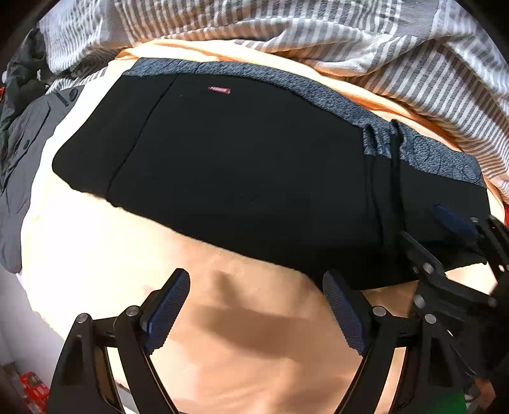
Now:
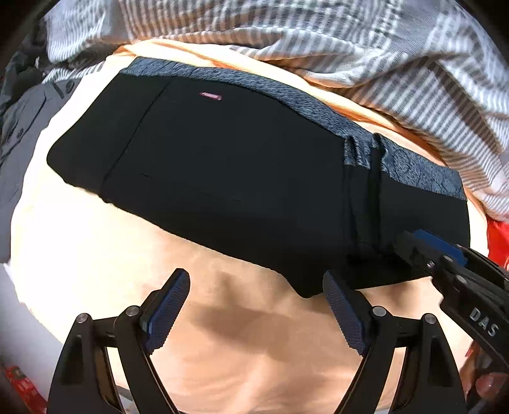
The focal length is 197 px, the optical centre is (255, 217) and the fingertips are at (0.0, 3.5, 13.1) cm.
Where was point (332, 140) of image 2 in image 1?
[349, 130]
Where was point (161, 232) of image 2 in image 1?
[175, 234]
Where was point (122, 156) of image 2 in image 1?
[128, 159]
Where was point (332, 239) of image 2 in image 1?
[354, 232]
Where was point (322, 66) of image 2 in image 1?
[332, 55]
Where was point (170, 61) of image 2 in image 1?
[174, 59]
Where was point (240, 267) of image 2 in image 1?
[259, 268]
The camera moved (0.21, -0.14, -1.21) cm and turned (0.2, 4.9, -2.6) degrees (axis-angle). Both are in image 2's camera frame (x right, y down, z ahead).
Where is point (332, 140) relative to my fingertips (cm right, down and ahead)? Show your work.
In image 1: (349, 130)
Lens distortion: too large to triangulate
Estimated depth ≈ 20.3 cm
Right of the camera ≈ 8.9 cm
Down from the camera ≈ -8.9 cm
Offset = (right, down, depth) − fingertips = (8.9, -8.9, 20.3) − (0.0, 3.5, 13.1) = (8.9, -12.4, 7.2) cm
Would closing now pinch that exact spot? no
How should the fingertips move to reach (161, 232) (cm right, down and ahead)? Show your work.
In image 1: (175, 234)
Lens distortion: small
Corrected for the turn = (175, 234) rotated by (-0.2, -4.9, 2.6) degrees = (154, 231)
Disparity in x = 154 − 161 = -7 px, too small to triangulate
Estimated depth ≈ 15.9 cm
Right of the camera ≈ -8.3 cm
Down from the camera ≈ 1.3 cm
Offset = (right, down, depth) − fingertips = (-8.3, 1.3, 15.9) − (0.0, 3.5, 13.1) = (-8.3, -2.2, 2.8) cm
Would closing now pinch that exact spot? no
